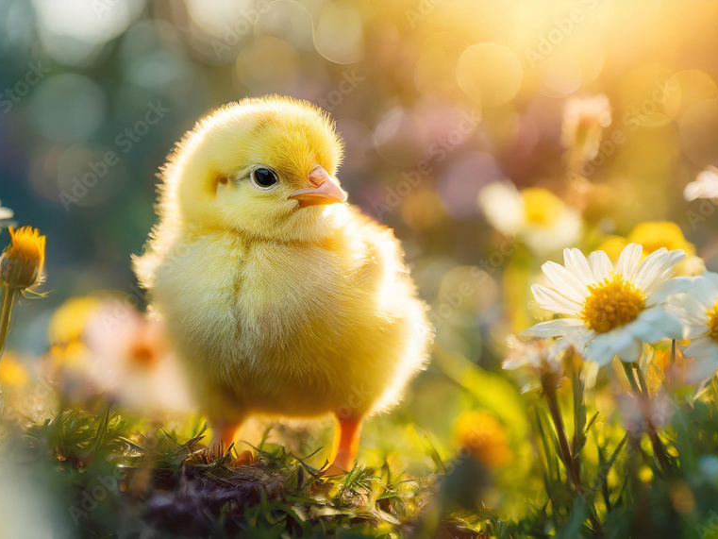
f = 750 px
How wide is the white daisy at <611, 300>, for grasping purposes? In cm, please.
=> 3.6
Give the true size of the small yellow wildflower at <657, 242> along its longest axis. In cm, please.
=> 3.1
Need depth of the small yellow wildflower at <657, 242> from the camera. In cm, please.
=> 23.7
